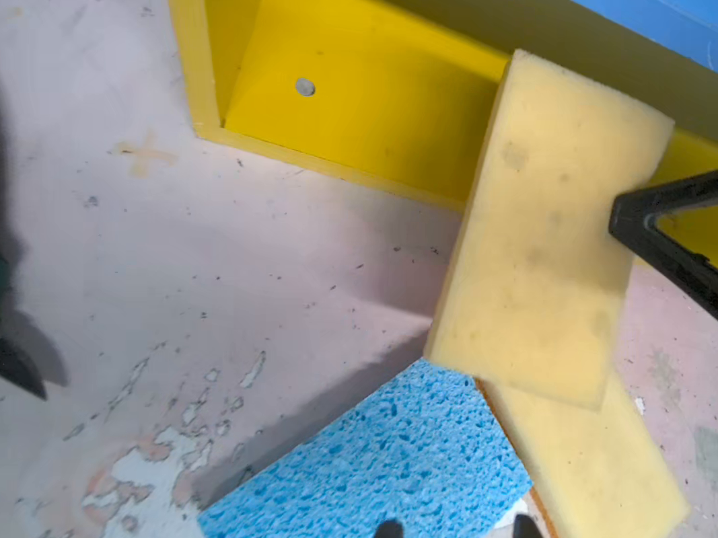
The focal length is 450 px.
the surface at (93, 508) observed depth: 7.4 inches.
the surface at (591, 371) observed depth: 6.2 inches.
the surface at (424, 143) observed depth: 9.8 inches.
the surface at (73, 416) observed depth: 7.7 inches.
